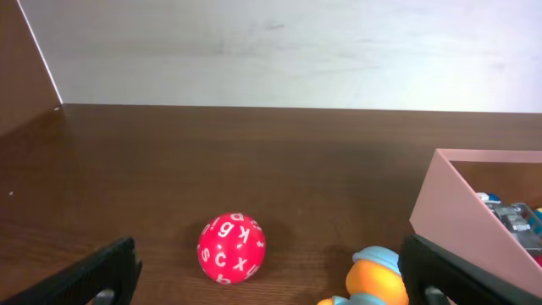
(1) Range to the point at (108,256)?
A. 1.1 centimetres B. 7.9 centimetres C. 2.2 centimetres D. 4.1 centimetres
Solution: B. 7.9 centimetres
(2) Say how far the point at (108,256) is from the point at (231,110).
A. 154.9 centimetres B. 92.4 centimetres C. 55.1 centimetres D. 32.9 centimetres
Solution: C. 55.1 centimetres
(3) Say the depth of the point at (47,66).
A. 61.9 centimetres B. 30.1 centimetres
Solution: A. 61.9 centimetres
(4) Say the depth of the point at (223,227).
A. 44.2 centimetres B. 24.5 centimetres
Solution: B. 24.5 centimetres
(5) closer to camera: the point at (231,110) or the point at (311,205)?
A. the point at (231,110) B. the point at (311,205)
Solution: B. the point at (311,205)
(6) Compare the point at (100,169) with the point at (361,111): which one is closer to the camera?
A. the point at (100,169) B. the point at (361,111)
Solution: A. the point at (100,169)
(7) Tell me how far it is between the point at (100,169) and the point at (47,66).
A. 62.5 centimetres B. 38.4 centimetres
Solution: B. 38.4 centimetres
